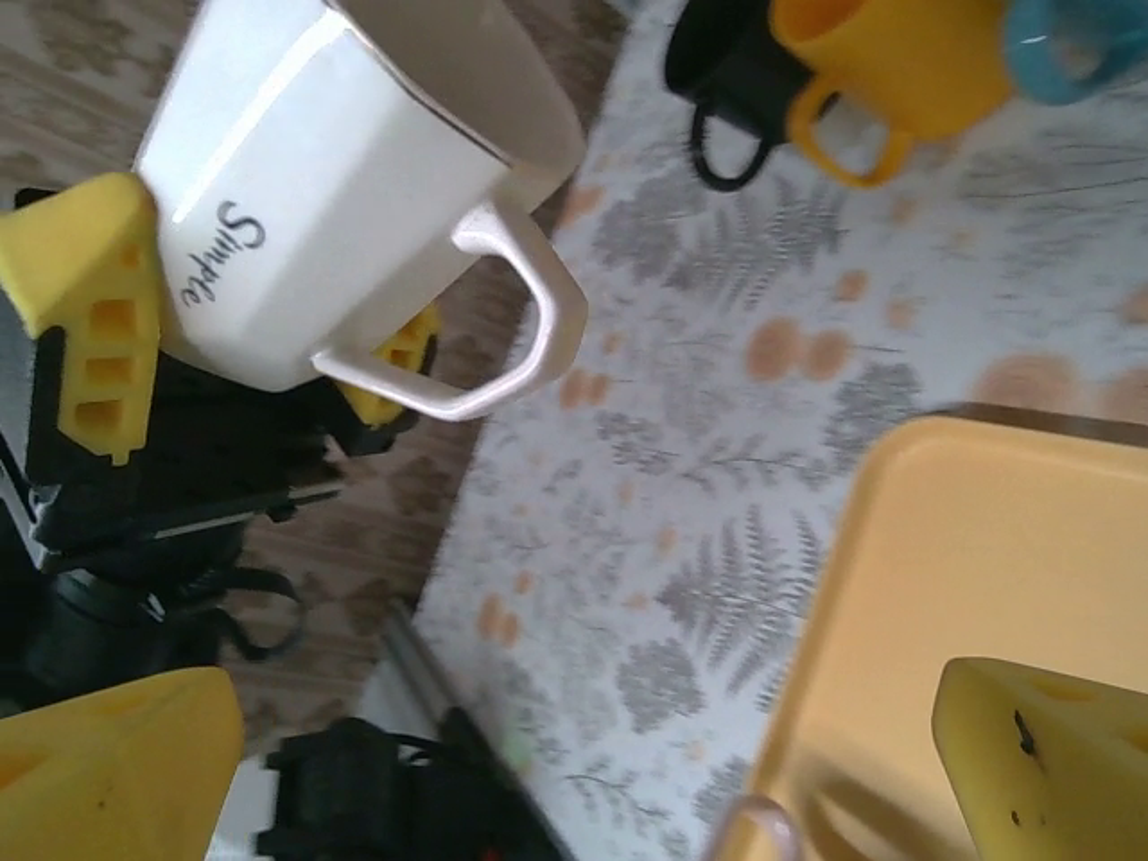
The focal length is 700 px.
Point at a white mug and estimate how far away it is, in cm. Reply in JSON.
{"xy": [341, 153], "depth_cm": 13.3}
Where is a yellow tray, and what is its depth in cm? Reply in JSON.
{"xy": [994, 539], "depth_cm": 26.6}
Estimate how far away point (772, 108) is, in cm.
37.3
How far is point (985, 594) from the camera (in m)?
0.263
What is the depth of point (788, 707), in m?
0.315
